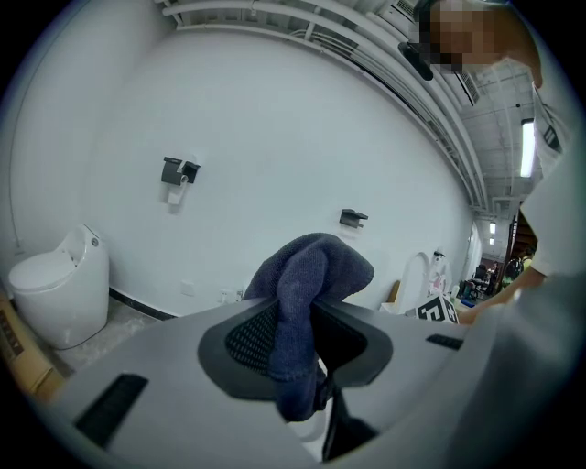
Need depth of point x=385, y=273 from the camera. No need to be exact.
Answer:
Around 113 centimetres.
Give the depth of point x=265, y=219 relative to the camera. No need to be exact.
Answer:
80 centimetres.
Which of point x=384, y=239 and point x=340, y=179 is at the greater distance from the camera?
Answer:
I think point x=384, y=239.
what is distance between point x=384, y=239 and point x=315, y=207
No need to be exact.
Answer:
Best guess: 71 centimetres.
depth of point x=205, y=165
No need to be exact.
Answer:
Somewhere near 67 centimetres.
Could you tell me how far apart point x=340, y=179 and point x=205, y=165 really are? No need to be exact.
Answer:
Just about 86 centimetres.
